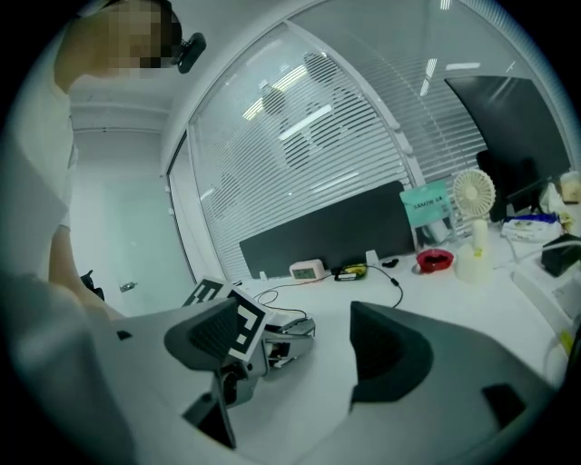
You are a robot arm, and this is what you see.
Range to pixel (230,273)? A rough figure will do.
Roughly 37 inches from the viewpoint.

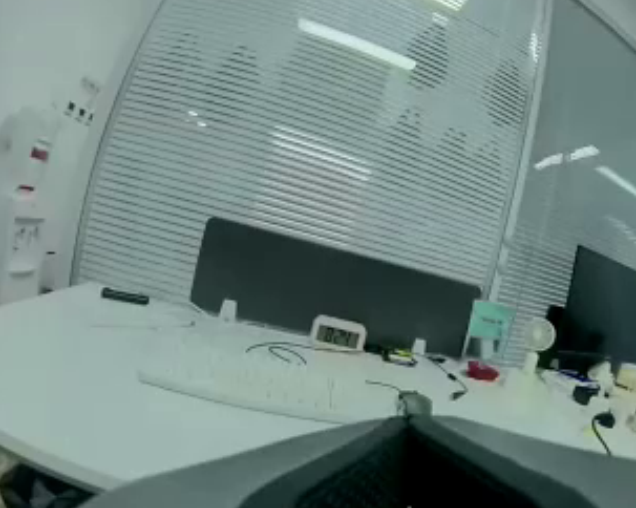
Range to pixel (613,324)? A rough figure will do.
Roughly 31 inches from the viewpoint.

